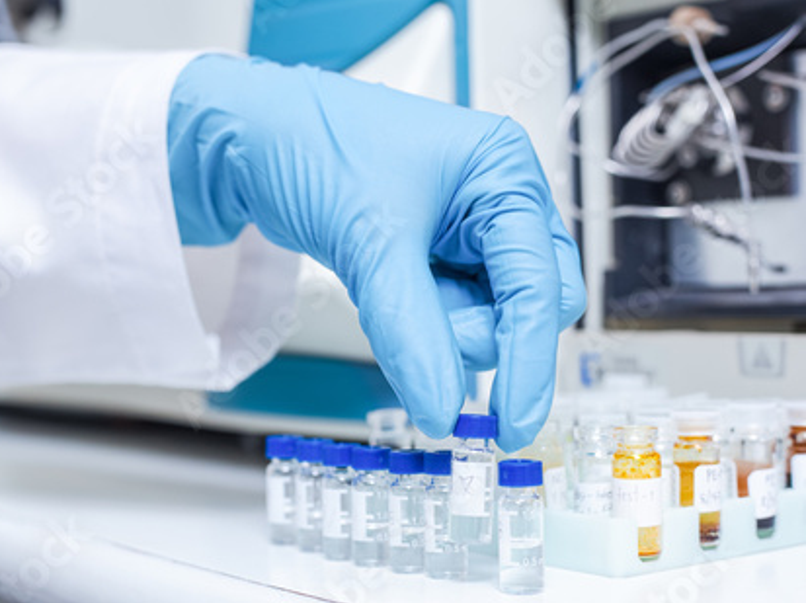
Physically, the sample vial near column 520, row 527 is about 3.3 cm in length.
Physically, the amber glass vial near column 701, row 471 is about 3.6 cm in length.
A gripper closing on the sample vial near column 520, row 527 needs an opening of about 1.1 cm.
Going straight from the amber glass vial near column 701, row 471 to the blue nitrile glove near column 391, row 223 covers 10.3 cm.
